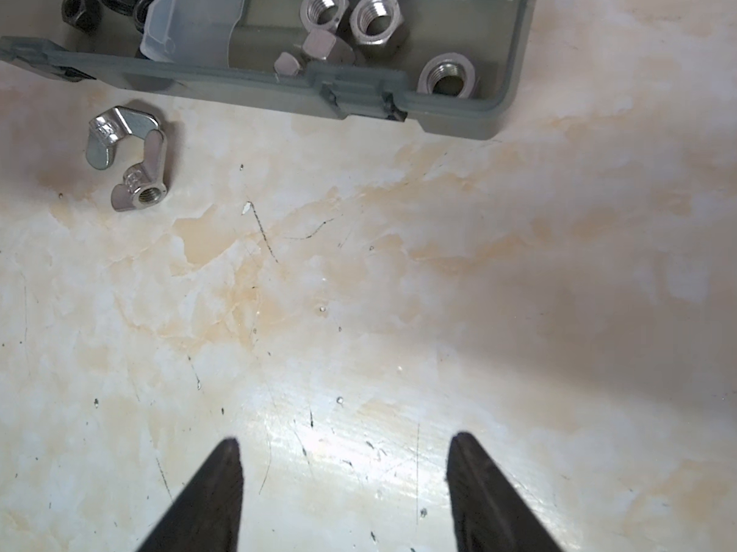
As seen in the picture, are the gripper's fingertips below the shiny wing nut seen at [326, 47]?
Yes.
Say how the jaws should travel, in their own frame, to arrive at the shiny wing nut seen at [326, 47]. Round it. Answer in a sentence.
In the end effector's own frame, reaching the shiny wing nut seen at [326, 47] takes a move of 1 cm left, 8 cm up and 13 cm forward.
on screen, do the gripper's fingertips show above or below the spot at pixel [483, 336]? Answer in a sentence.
In the picture, the gripper's fingertips are below the spot at pixel [483, 336].
